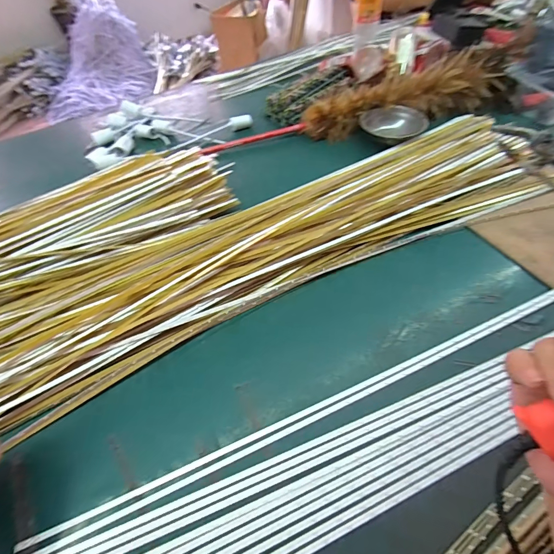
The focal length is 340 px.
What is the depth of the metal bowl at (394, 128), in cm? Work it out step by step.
Edges: (361, 129), (428, 117)
True size ≈ 14.0 cm
Size in pixels = sqrt((428 - 361)^2 + (129 - 117)^2) = 68 px
Distance = focal length * true size / size in pixels = 340 * 14.0 / 68 = 70.0 cm
